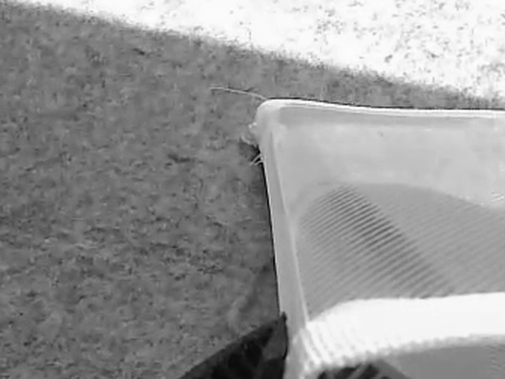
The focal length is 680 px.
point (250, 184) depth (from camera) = 30.0cm.
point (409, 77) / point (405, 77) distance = 0.2cm.
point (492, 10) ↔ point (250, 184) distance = 14.5cm.
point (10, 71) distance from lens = 32.2cm.
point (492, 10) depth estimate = 32.5cm.
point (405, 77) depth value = 31.5cm.
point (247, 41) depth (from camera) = 32.3cm.
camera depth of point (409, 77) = 31.5cm.
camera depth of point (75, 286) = 28.8cm.
